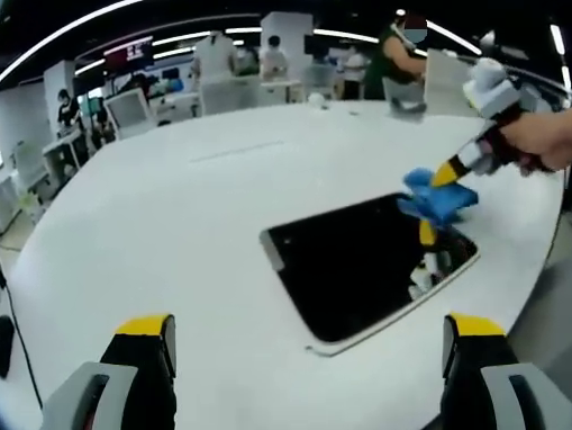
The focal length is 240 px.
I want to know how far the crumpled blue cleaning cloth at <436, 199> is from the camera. 11.0 inches.
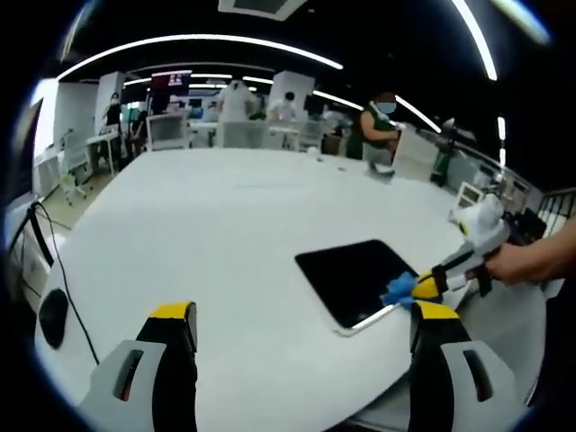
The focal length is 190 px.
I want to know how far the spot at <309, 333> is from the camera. 8.2 inches.
